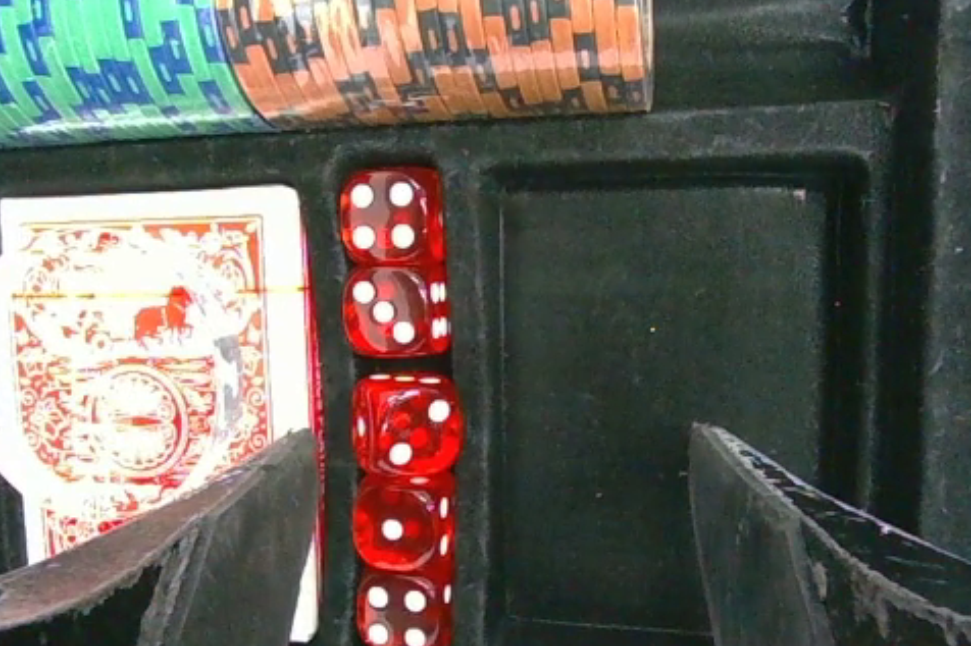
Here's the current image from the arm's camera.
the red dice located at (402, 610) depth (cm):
15.5
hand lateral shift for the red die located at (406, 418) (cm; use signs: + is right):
-1.8
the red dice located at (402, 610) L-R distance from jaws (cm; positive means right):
-1.9
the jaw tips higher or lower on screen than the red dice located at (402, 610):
higher
